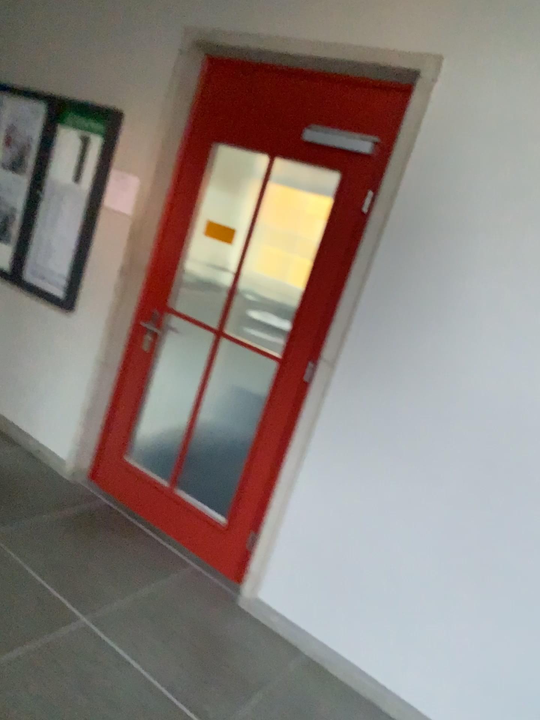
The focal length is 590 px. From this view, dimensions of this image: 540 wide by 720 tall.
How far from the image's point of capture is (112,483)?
129 inches

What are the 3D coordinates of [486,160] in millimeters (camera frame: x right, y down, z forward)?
(805, -711, 2180)

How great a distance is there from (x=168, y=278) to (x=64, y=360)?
0.84 metres

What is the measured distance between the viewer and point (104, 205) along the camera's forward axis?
10.6 feet

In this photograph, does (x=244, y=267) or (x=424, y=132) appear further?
(x=244, y=267)

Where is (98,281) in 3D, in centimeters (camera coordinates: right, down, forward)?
(-95, -39, 327)

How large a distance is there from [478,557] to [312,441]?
31.0 inches

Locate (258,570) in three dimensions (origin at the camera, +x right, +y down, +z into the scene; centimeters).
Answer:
(-5, 100, 269)

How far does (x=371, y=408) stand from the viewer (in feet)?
7.95

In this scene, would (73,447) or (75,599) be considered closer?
(75,599)

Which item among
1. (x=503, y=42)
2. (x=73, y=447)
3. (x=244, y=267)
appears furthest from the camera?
(x=73, y=447)

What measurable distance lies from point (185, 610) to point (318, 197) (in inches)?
74.6

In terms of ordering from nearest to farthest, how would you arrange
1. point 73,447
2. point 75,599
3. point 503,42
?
1. point 503,42
2. point 75,599
3. point 73,447

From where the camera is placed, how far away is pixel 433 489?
89.8 inches

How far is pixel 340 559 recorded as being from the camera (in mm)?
2486

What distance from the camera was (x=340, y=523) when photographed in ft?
8.16

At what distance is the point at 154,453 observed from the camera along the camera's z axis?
3.25m

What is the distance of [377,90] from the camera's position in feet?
8.13

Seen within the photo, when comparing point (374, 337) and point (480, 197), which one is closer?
point (480, 197)

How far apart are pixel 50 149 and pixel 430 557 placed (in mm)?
3017

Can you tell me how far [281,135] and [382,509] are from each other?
68.2 inches

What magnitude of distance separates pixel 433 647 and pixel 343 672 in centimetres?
40

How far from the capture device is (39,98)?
3.54 metres
